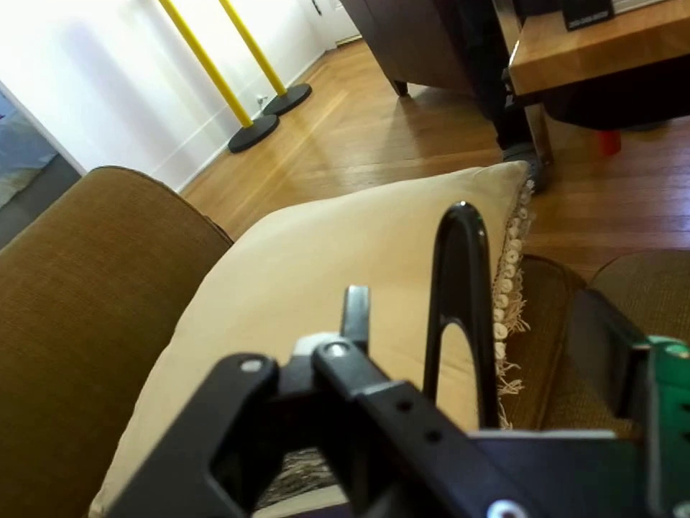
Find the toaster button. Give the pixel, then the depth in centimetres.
I'd need a view that shows the toaster button, and this one doesn't.
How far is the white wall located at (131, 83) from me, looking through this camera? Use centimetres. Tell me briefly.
Roughly 280.2 cm.
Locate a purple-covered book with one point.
The camera can't see the purple-covered book from here.
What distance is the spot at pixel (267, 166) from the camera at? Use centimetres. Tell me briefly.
About 264.1 cm.
